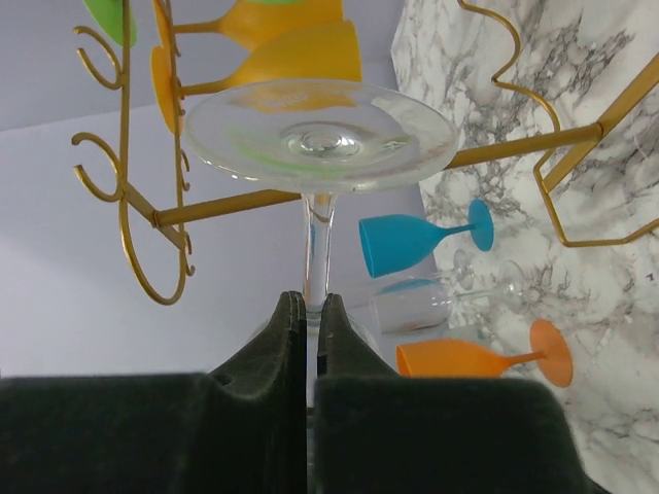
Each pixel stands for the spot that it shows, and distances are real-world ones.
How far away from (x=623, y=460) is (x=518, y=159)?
30.5 centimetres

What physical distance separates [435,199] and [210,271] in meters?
0.473

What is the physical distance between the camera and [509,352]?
55.0 centimetres

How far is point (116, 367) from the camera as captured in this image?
0.819 metres

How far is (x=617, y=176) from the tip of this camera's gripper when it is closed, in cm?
28.4

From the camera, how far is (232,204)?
0.800 ft

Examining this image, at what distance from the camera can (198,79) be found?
83.2 cm

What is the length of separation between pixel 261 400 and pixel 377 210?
822 millimetres

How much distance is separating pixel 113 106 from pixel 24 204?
0.929 feet

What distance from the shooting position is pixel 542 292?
1.443 ft

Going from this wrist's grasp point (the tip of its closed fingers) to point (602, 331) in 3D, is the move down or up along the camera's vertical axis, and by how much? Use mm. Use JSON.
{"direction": "down", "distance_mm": 53}

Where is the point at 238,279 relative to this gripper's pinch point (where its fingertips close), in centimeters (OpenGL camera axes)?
(-19.0, -4.2, -68.9)

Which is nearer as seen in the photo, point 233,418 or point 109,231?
point 233,418

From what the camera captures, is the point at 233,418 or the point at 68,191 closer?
the point at 233,418

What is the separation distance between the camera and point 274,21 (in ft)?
1.173

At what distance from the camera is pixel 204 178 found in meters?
0.859

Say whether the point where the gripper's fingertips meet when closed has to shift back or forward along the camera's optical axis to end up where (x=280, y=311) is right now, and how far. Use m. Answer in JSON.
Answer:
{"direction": "back", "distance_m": 0.029}

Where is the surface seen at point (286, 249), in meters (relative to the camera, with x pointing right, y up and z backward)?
(-0.096, 0.001, -0.846)

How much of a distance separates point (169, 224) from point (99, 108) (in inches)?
31.00

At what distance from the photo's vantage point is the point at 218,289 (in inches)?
32.88

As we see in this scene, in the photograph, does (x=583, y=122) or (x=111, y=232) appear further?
(x=111, y=232)

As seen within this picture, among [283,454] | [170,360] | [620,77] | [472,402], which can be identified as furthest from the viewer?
[170,360]

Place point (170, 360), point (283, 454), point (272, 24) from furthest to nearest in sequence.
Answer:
point (170, 360), point (272, 24), point (283, 454)

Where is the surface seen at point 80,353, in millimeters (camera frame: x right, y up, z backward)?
(-519, -213, -822)

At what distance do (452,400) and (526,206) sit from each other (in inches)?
18.06

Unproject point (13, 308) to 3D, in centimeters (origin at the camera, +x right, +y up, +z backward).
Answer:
(-66.5, -12.1, -83.1)

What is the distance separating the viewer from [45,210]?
2.795 feet
